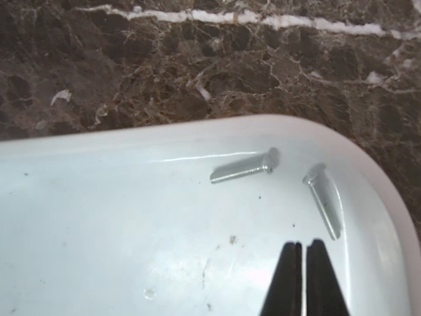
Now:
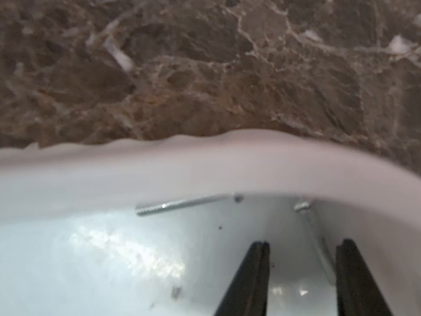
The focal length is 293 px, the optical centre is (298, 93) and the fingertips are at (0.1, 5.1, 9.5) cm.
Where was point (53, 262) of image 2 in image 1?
[164, 207]
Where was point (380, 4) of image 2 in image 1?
[359, 52]
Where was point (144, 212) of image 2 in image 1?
[215, 181]
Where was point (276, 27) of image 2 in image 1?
[293, 70]
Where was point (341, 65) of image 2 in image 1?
[335, 92]
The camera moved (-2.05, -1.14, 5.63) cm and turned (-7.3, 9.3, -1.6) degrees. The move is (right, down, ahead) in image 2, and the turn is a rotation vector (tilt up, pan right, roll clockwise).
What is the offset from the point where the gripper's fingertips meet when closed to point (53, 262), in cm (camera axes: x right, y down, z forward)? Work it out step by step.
Match in image 1: (164, 207)
Lens distortion: small
Corrected for the turn = (164, 207) rotated by (7.3, -9.3, 1.6) degrees = (106, 170)
Shift in y = 170 - 262 = -92 px
Pixels from centre = 170 - 93 = 77 px
Depth = (focal length · move down - pixels from centre · move ahead) / shift = (293 · (-1.14) - 77 · 5.63) / (-92) = (-334.02 - 433.51) / (-92) = -767.53 / (-92) = 8.3 cm
Right of the camera ≈ -7.0 cm
Down from the camera ≈ 4.5 cm
Offset = (right, down, depth) - fingertips = (-7.0, 4.5, 8.3) - (0.1, 5.1, 9.5) = (-7.1, -0.6, -1.2) cm
Between the fingers? no
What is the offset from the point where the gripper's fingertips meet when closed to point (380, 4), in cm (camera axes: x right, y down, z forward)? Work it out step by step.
Match in image 1: (359, 52)
Lens distortion: small
Corrected for the turn = (359, 52) rotated by (7.3, -9.3, 1.6) degrees = (313, 15)
Shift in x = 313 - 380 = -67 px
Pixels from centre = 313 - 298 = 15 px
Depth = (focal length · move right - pixels from centre · move ahead) / shift = (293 · (-2.05) - 15 · 5.63) / (-67) = (-600.65 - 84.45) / (-67) = -685.1 / (-67) = 10.2 cm
Right of the camera ≈ 2.9 cm
Down from the camera ≈ -2.9 cm
Offset = (right, down, depth) - fingertips = (2.9, -2.9, 10.2) - (0.1, 5.1, 9.5) = (2.8, -8.0, 0.7) cm
Between the fingers? no
